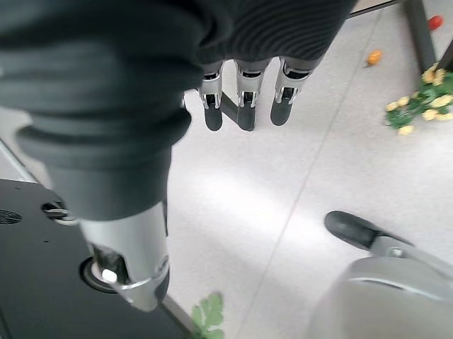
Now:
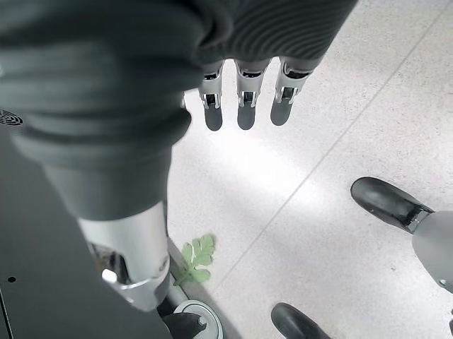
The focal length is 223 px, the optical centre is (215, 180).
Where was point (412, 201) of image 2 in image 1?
[372, 228]
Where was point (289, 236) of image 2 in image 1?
[286, 278]
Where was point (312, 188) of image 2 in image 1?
[294, 229]
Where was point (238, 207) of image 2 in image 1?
[236, 260]
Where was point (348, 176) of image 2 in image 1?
[319, 214]
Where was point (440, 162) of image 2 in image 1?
[384, 191]
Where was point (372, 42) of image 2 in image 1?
[306, 108]
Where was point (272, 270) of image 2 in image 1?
[280, 314]
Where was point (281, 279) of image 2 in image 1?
[290, 321]
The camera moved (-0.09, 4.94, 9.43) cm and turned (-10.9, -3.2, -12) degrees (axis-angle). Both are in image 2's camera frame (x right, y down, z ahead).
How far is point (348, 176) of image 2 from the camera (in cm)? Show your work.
Match in image 1: (319, 214)
Lens distortion: small
Without the rotation = (319, 214) rotated by (10.9, 3.2, 12) degrees = (327, 194)
Parallax in x = 327 − 348 = -21 px
Pixels from centre = 327 − 215 = 112 px
Depth = (focal length × move right − pixels from centre × move ahead) / parallax = (223 × (-0.09) − 112 × 9.43) / (-21) = (-20.07 − 1056.16) / (-21) = -1076.23 / (-21) = 51.2 cm
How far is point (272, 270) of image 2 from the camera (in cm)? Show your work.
Match in image 1: (280, 314)
Lens distortion: small
Without the rotation = (280, 314) rotated by (10.9, 3.2, 12) degrees = (264, 274)
Parallax in x = 264 − 272 = -8 px, too small to triangulate
Depth by eye ≈ 58.8 cm
